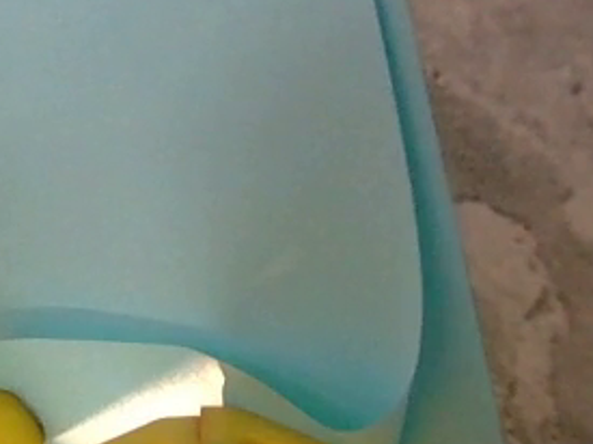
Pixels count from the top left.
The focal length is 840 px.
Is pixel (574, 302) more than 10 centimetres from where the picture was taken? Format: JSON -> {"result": false}
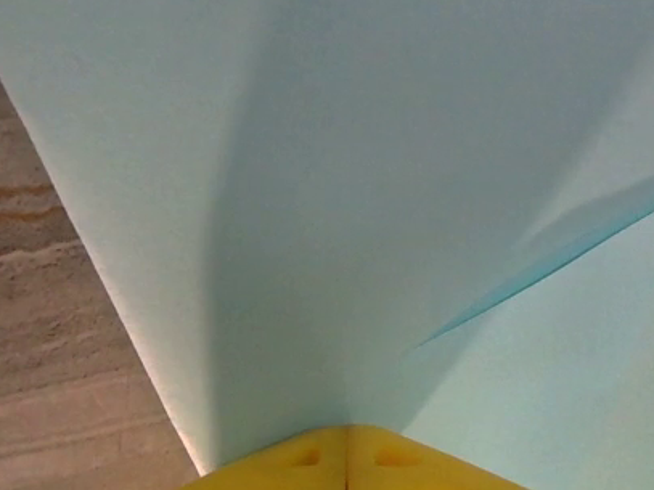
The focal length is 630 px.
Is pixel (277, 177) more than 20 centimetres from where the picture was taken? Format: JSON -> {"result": false}
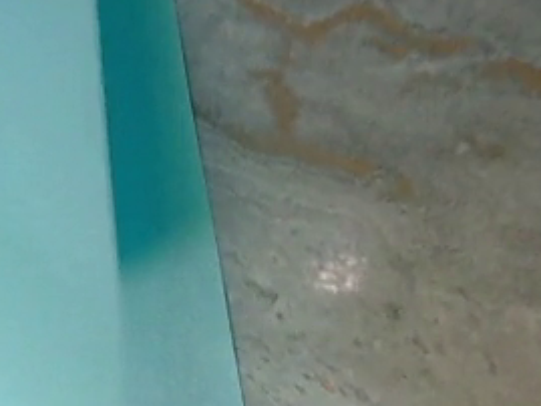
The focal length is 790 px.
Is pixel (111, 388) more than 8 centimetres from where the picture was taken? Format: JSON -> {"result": true}
